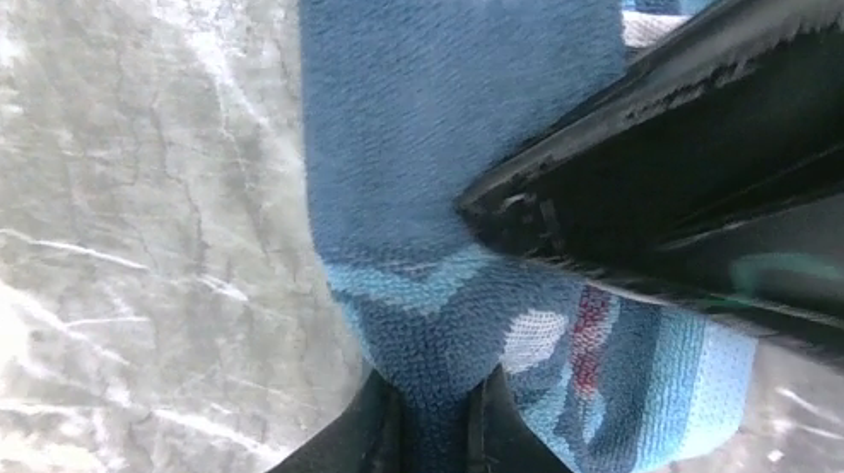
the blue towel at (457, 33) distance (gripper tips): 7.1 cm
